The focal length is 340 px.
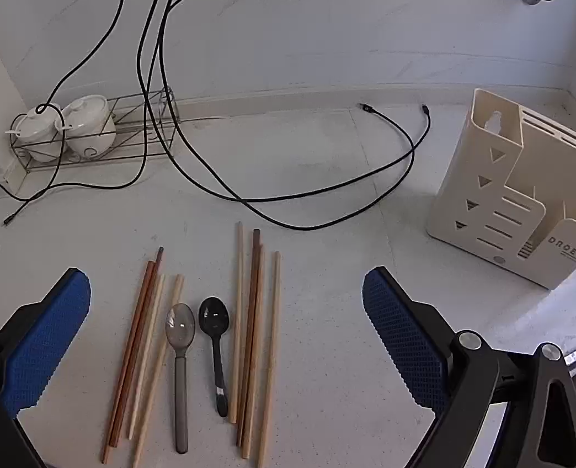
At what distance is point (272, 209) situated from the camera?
17.15 inches

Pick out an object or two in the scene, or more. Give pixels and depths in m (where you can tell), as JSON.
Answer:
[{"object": "cream slotted utensil holder", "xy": [521, 209]}, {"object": "pale speckled worktop", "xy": [329, 150], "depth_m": 0.492}, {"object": "grey spoon", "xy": [180, 375], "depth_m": 0.310}, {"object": "smaller black spoon", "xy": [217, 353], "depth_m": 0.324}]

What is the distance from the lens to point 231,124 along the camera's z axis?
538 millimetres

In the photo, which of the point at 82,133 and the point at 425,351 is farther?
the point at 82,133

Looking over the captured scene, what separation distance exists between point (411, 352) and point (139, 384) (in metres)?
0.31

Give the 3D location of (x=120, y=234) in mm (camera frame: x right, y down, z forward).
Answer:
(-224, 6, 418)

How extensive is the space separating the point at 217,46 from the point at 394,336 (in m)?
0.49

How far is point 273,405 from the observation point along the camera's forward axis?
30.1 cm

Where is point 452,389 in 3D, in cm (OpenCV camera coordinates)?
(4.1, 3.9, 6.9)

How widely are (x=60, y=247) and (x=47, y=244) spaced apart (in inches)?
1.09

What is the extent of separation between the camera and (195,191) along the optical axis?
0.46 m

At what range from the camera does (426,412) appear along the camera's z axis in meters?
0.29

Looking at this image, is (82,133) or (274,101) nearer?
(82,133)

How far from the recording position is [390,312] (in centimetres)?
10.3

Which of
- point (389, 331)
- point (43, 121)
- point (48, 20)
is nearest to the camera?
point (389, 331)

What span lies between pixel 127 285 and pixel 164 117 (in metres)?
0.32

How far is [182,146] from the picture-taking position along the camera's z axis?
0.51m

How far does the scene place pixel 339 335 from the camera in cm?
34.1
